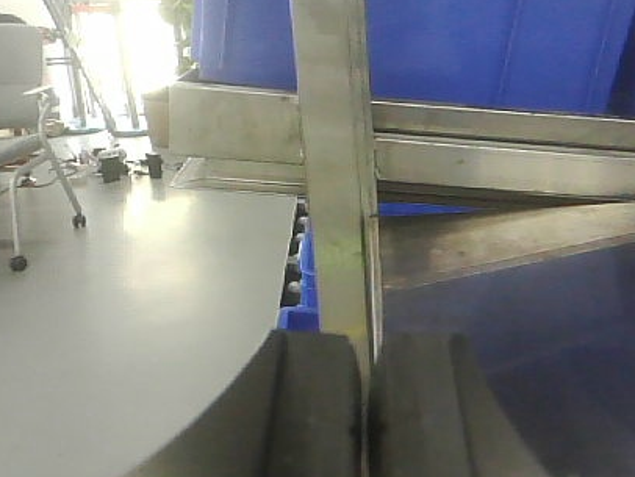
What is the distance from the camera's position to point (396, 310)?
0.514 m

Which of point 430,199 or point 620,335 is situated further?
point 430,199

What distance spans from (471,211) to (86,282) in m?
2.065

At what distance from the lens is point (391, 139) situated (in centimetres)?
68.6

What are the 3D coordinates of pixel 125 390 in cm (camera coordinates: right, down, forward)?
(-45.4, 36.0, 188.1)

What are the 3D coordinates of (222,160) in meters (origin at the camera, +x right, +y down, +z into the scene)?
(-0.090, -0.075, 0.742)

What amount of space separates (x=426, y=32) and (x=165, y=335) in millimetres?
1539

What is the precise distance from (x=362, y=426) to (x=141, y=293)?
7.916 feet

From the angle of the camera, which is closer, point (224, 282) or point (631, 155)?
point (631, 155)

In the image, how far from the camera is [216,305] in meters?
2.295

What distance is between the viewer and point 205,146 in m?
0.720

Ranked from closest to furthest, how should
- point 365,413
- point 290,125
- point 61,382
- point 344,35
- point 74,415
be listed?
point 365,413 < point 344,35 < point 290,125 < point 74,415 < point 61,382

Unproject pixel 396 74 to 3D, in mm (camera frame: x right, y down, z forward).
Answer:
(81, -168, 784)

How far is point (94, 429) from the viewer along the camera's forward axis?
173.1 cm

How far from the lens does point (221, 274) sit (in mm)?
2526

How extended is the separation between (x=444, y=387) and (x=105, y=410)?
1814 millimetres

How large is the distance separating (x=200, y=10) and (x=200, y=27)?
16mm

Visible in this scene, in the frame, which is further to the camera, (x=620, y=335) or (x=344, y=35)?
(x=344, y=35)

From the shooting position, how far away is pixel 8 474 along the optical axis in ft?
5.252

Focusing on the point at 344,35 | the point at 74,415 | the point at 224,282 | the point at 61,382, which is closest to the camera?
the point at 344,35

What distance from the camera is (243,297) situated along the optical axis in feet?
7.643

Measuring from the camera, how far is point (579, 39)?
0.783 m

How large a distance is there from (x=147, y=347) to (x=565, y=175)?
1.559 meters
